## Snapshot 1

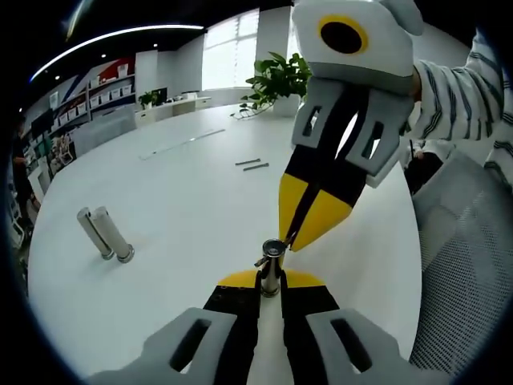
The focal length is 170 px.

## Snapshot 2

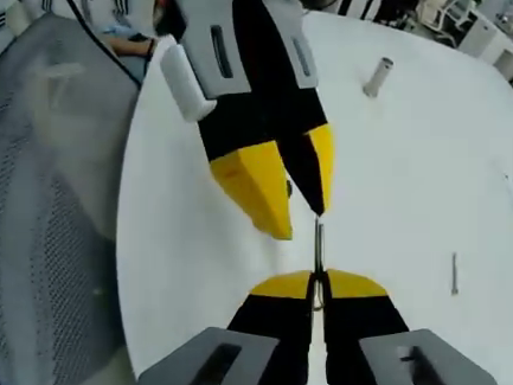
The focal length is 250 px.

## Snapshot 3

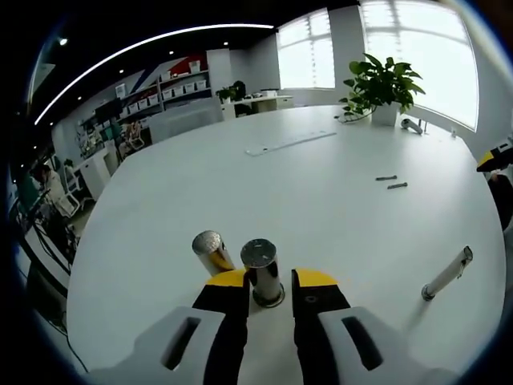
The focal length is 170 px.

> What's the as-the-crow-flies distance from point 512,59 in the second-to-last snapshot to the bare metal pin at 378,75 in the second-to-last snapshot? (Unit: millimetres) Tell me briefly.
Just about 3737 millimeters.
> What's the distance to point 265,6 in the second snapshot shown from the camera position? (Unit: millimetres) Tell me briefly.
That's 106 millimeters.
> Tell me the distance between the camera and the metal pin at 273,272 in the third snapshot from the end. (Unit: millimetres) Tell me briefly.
About 99 millimeters.
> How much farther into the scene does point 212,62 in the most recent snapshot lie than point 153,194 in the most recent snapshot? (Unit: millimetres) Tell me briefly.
By about 3273 millimeters.
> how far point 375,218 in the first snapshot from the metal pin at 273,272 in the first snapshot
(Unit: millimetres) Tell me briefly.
It's about 194 millimeters.
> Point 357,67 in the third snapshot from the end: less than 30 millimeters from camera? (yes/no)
no
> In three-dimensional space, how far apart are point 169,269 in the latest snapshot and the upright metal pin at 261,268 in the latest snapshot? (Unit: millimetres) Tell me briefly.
Somewhere around 125 millimeters.
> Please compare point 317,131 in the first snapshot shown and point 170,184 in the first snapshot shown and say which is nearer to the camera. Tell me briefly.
I'd say point 317,131 in the first snapshot shown.
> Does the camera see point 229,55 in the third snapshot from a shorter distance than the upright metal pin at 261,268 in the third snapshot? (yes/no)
no
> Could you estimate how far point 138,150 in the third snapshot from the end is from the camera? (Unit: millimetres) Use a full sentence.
The camera is 391 millimeters from point 138,150 in the third snapshot from the end.
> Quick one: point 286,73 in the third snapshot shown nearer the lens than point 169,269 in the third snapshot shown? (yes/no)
no
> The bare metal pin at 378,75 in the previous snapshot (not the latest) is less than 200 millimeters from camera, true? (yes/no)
no
